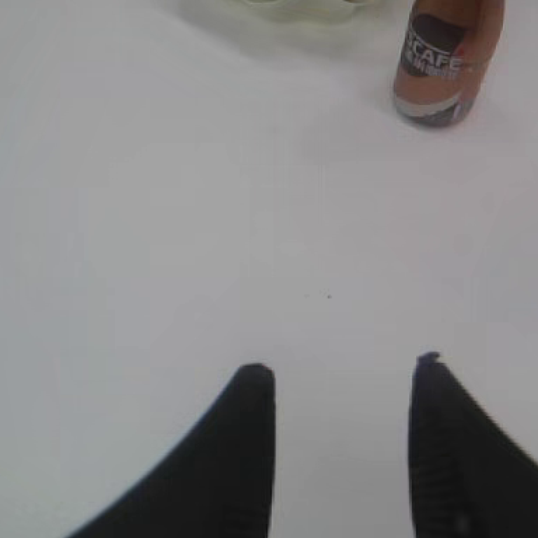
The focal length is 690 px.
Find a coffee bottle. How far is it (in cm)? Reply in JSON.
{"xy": [456, 23], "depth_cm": 39.6}
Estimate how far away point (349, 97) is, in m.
0.47
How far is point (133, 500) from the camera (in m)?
0.08
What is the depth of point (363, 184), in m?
0.43
